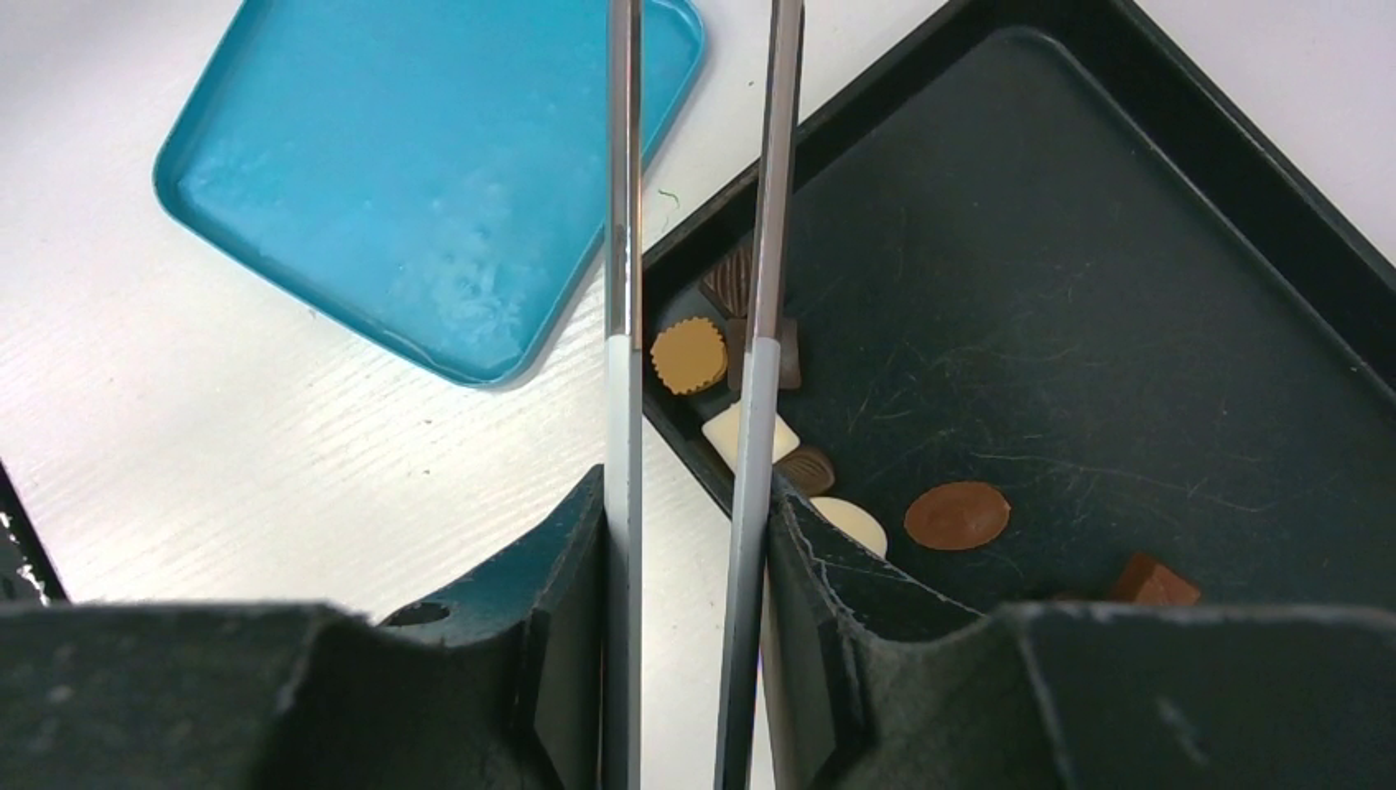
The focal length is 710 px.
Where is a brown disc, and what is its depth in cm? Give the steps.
Position in the image: (957, 514)
Endpoints: (904, 523), (1010, 509)
Size in pixels = √((1010 - 904)² + (523 - 509)²) = 107 px
Actual size ≈ 3.8 cm
Depth = focal length · actual size / size in pixels = 710 · 3.8 / 107 = 25.2 cm
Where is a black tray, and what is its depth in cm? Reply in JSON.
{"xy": [1092, 300], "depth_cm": 28.1}
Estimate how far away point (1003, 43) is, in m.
0.29
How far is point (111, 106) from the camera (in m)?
0.31
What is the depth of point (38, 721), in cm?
3.2
